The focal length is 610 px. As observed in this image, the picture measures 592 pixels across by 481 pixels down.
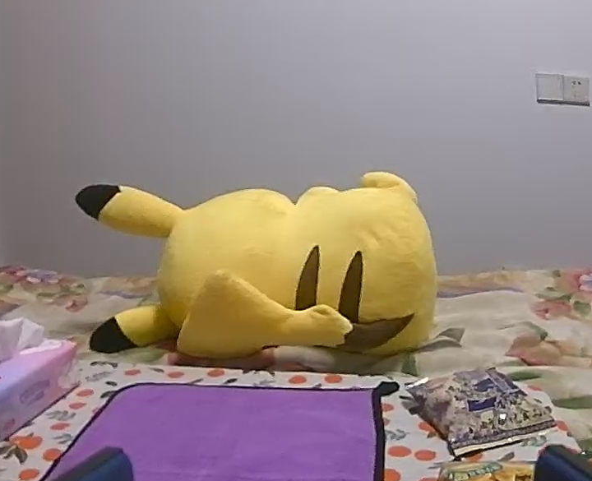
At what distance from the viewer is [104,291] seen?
1154 millimetres

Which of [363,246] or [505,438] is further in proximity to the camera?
[363,246]

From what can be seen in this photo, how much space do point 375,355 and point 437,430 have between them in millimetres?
251

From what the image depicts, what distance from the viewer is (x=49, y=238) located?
82.05 inches

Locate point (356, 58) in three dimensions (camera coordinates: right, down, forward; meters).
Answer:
(0.179, -0.562, 1.815)

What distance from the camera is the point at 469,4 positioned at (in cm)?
172.9

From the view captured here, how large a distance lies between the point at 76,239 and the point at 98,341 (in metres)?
1.294

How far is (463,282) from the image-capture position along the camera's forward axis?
109.1cm

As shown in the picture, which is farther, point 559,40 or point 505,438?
point 559,40

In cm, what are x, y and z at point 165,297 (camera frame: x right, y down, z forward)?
(-18.5, 7.8, 84.7)

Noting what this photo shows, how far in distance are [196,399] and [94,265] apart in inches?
61.05

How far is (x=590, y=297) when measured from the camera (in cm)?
100.1

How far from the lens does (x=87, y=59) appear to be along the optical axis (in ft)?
6.385

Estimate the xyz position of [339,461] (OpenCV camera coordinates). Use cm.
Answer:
(3.8, 19.4, 51.1)

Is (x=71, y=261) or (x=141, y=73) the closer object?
(x=141, y=73)

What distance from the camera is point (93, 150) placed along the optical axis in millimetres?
1999

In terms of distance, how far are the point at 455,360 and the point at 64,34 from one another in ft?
5.846

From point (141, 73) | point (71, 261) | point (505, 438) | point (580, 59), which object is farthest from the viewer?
point (71, 261)

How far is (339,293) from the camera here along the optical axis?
2.577 feet

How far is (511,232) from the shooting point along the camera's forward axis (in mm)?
1824

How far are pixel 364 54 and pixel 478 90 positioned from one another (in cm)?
36.3

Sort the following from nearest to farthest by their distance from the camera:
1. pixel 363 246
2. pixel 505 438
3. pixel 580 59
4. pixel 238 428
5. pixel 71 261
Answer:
pixel 505 438 → pixel 238 428 → pixel 363 246 → pixel 580 59 → pixel 71 261

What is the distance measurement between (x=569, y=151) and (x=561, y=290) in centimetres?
88.9
